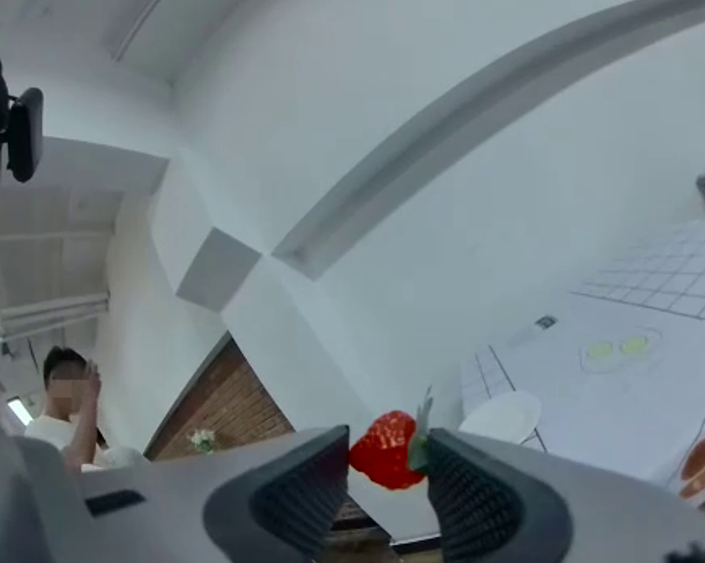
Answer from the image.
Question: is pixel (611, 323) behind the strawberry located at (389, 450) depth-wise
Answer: yes

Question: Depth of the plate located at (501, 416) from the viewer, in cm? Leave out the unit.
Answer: 32.9

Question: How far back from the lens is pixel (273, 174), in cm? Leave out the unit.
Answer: 88.5

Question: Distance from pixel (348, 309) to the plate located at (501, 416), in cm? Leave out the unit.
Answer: 67.3

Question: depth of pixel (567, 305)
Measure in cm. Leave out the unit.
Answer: 50.8

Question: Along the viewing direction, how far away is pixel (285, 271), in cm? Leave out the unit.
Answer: 92.2

